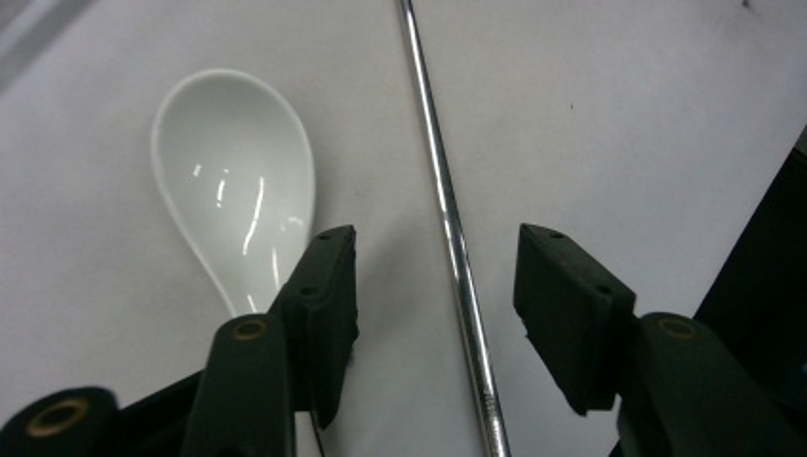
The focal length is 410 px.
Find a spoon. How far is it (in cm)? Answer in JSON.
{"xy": [231, 149], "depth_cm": 12.2}
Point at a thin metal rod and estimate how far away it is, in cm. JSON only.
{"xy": [486, 395], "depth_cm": 13.3}
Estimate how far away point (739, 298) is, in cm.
14.5
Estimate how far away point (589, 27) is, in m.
0.15
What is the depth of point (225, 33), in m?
0.14
